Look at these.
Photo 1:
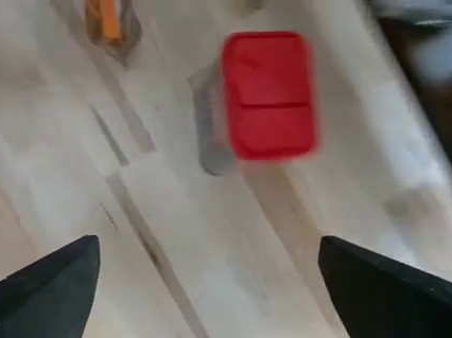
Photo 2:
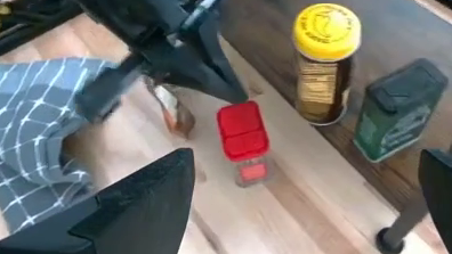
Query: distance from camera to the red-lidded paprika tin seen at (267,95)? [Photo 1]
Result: 17 cm
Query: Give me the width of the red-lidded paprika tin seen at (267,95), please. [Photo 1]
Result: 6 cm
